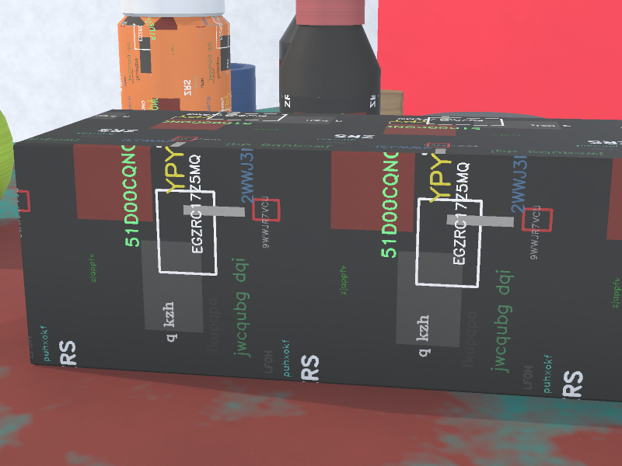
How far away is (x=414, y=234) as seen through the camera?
25.0 cm

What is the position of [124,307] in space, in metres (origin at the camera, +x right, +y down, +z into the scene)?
(-0.053, 0.021, 0.268)

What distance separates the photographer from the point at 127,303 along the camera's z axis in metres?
0.268

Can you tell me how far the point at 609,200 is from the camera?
9.43 inches

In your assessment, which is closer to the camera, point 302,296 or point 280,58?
point 302,296

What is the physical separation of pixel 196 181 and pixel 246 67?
48.0 centimetres

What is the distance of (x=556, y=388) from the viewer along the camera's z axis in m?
0.254

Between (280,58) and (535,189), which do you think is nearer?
(535,189)

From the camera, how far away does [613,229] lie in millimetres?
241

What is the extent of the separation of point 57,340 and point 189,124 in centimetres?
7.7

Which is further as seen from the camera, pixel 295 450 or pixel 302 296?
pixel 302 296

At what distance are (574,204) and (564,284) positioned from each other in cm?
2.1

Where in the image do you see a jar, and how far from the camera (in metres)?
(175,55), 0.576 metres

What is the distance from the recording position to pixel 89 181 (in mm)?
260

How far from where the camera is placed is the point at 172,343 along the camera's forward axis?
269 mm

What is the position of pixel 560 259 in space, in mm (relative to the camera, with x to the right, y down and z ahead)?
(65, 7, 245)

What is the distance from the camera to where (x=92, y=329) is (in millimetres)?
271

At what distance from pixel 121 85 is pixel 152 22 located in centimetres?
5.0
